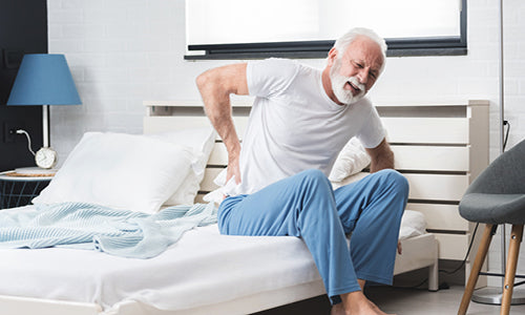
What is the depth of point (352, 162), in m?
3.561
